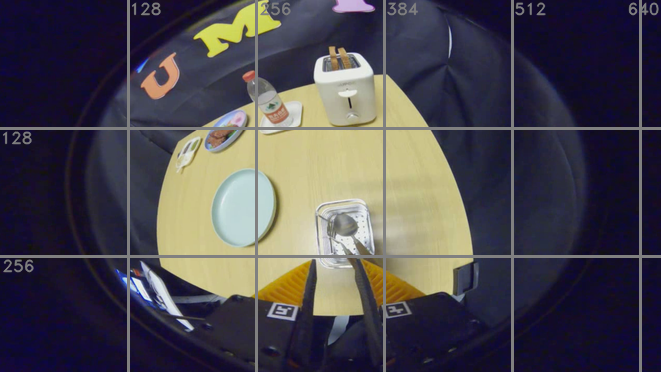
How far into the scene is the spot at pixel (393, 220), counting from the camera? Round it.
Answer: 30 centimeters
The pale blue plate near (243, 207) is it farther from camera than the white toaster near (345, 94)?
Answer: yes
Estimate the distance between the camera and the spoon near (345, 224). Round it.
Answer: 27 centimeters
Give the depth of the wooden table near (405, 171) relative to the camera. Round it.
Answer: 34 centimeters
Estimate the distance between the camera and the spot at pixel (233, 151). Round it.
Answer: 48 centimeters
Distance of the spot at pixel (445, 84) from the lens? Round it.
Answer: 50 centimeters
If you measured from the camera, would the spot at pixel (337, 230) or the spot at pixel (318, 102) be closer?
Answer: the spot at pixel (337, 230)
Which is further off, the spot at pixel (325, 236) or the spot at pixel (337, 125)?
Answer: the spot at pixel (337, 125)
